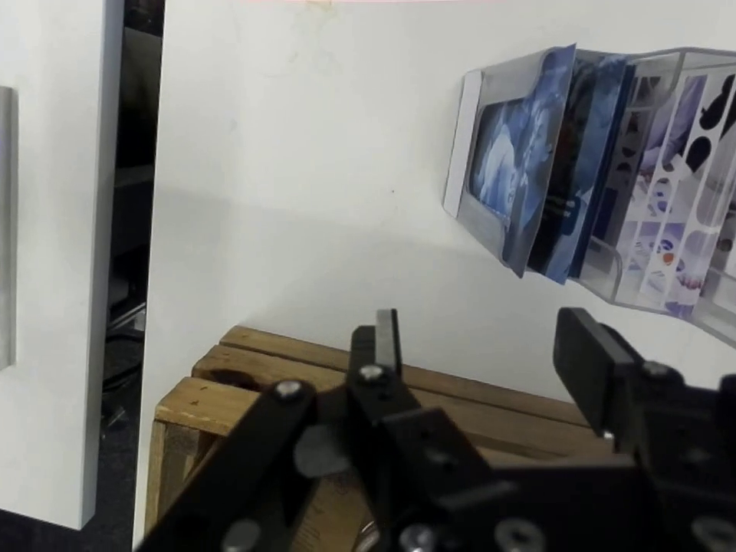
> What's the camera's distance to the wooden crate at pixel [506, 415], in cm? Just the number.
41.2
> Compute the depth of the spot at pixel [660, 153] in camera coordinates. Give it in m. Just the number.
0.262
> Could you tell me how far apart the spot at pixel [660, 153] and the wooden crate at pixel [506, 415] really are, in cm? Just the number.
23.1
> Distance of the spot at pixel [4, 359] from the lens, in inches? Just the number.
19.4
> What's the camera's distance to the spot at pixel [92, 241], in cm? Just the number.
45.5
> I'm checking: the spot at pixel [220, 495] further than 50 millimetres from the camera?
yes
